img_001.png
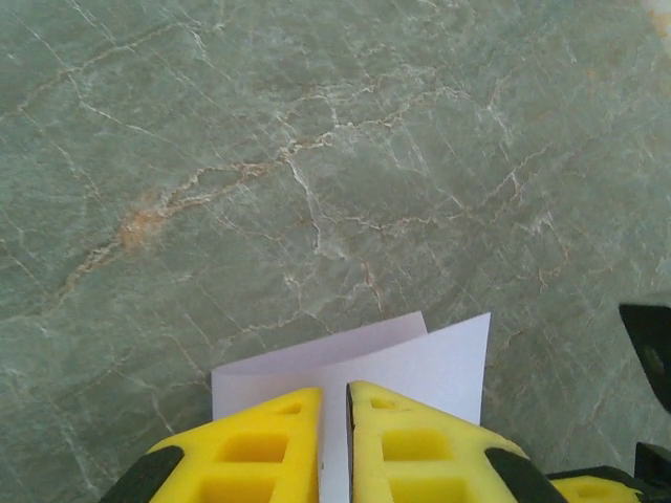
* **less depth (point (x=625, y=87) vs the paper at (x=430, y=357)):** the paper at (x=430, y=357)
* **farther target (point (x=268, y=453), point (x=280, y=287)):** point (x=280, y=287)
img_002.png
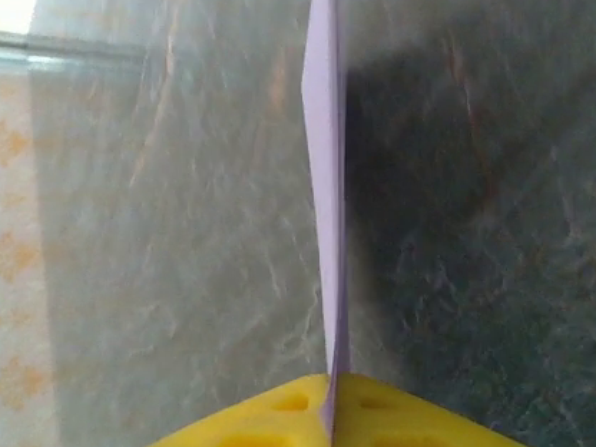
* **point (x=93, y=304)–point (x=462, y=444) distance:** 42.7 cm
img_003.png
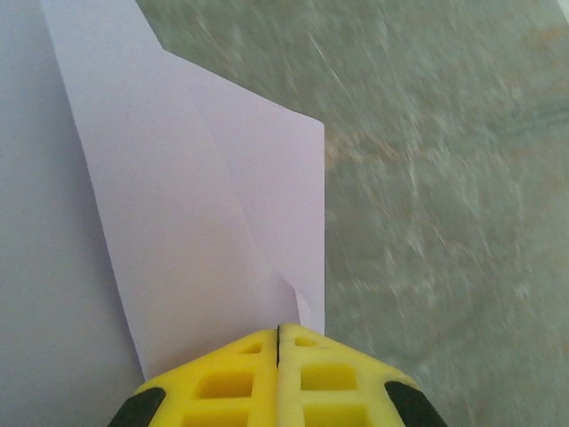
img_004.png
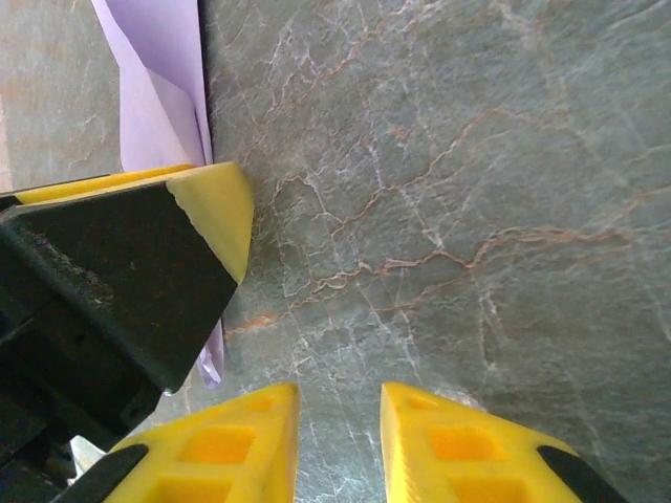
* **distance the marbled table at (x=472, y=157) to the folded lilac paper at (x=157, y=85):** 13.9 cm
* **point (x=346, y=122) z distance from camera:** 11.6 cm
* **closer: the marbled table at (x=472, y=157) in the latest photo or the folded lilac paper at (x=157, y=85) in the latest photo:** the marbled table
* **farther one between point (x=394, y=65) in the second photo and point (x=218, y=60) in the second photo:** point (x=218, y=60) in the second photo
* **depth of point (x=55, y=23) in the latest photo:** 31.6 cm
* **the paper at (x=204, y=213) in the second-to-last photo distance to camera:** 9.3 cm
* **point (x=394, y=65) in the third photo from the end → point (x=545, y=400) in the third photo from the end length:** 8.9 cm
